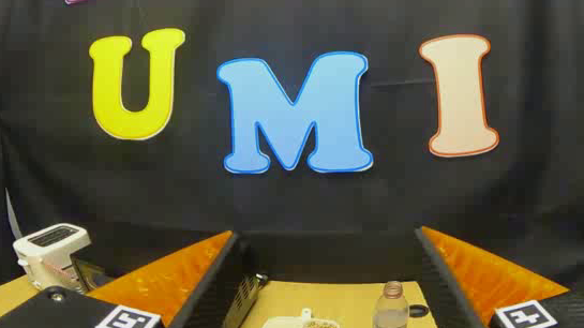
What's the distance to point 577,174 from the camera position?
approximately 622mm

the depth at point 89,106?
approximately 838mm

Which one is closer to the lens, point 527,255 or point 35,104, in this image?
point 527,255

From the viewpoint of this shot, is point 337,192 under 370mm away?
no

